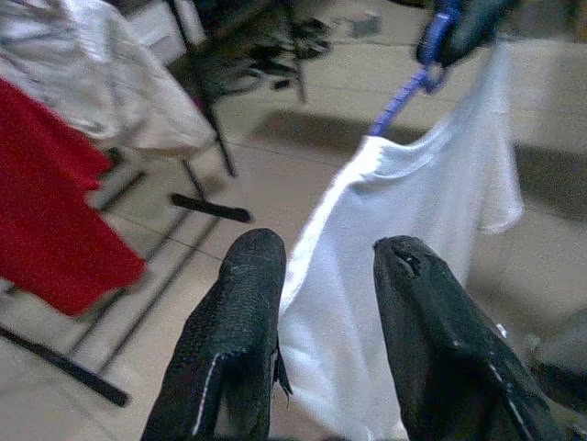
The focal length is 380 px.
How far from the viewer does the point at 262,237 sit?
0.087m

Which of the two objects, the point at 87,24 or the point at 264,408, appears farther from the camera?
the point at 87,24

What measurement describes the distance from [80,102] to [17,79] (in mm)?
136

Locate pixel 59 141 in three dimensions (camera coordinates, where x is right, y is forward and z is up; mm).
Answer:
(-475, 738, 164)

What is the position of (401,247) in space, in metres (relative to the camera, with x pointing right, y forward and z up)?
(0.023, 0.084, -0.006)

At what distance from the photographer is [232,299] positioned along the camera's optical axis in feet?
0.211

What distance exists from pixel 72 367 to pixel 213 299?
1192 millimetres

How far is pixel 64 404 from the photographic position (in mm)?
990

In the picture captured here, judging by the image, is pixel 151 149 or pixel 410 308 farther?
pixel 151 149

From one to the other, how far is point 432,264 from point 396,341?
0.057 ft

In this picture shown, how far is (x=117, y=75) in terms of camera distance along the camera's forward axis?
87.5 cm

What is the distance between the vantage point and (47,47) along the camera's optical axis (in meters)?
0.811

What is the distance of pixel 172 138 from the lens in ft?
3.251

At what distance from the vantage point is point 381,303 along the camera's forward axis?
8.5 cm

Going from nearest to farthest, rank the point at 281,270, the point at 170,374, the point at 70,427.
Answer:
the point at 170,374, the point at 281,270, the point at 70,427

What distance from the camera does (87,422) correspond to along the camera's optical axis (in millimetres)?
948

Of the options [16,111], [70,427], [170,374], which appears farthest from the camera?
[70,427]

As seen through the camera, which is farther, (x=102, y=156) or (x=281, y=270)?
(x=102, y=156)

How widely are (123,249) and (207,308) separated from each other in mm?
1011

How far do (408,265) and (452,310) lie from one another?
0.016 m

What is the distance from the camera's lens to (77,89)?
88.8cm

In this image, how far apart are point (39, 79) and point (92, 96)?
0.106 metres

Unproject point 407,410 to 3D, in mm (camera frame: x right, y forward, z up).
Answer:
(21, 69, -35)
